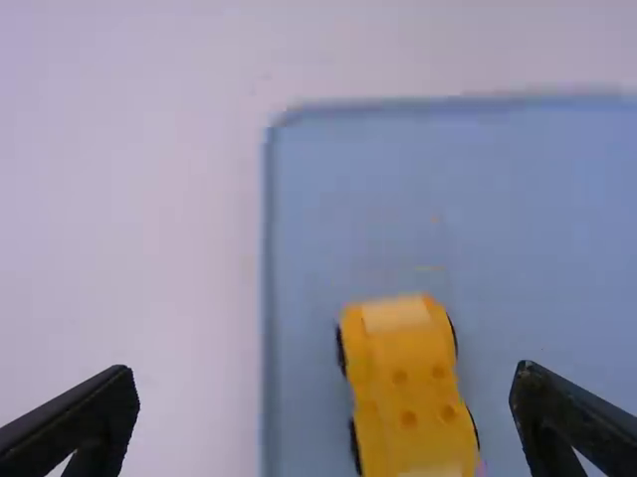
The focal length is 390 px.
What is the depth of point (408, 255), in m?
0.243
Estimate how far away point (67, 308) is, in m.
0.242
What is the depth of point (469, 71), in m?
0.287
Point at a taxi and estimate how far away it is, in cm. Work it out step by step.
Pixel: (406, 389)
Edges: (353, 399), (455, 383)
Apparent size = sqrt((455 - 353)^2 + (399 - 383)^2) = 103 px
Actual size ≈ 4.6 cm
Distance = focal length * actual size / apparent size = 390 * 4.6 / 103 = 17.4 cm
